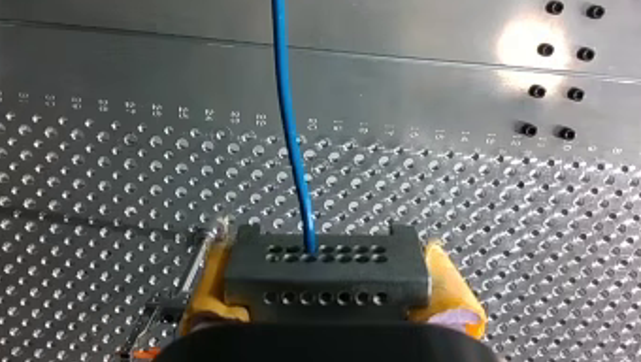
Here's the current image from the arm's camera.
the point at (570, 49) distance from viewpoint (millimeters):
425
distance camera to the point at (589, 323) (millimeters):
496
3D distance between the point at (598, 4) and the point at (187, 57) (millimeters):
302
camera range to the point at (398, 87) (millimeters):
432
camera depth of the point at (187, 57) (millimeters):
423
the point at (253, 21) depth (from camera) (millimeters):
415
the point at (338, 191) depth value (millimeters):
456
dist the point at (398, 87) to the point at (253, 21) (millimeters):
119
